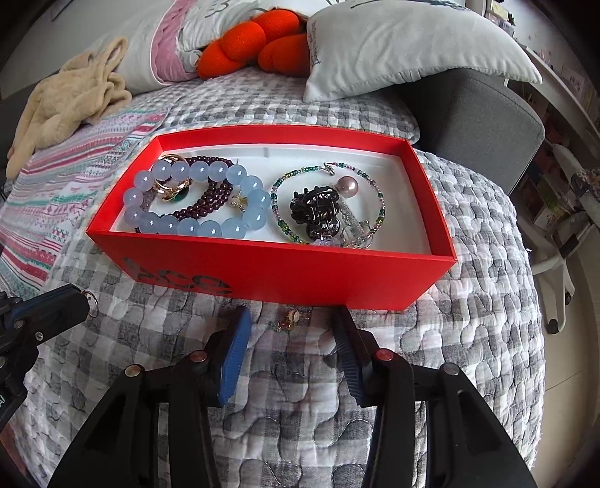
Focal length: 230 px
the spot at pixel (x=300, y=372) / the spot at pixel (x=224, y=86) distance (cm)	55.4
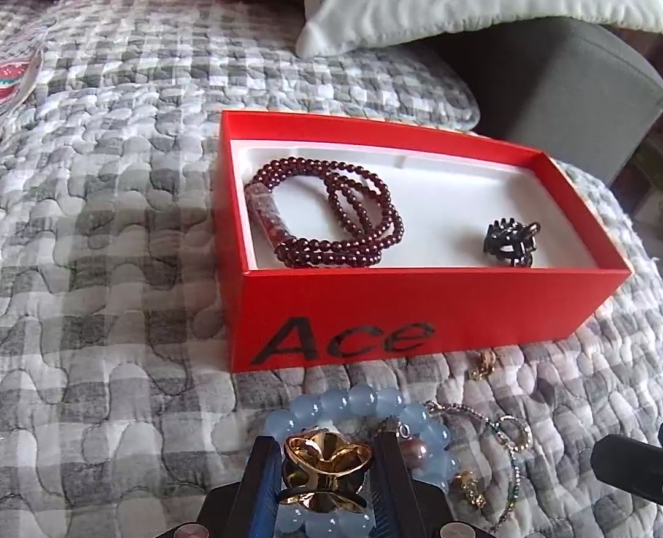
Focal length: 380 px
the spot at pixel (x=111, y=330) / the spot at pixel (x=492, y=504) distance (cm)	16.5
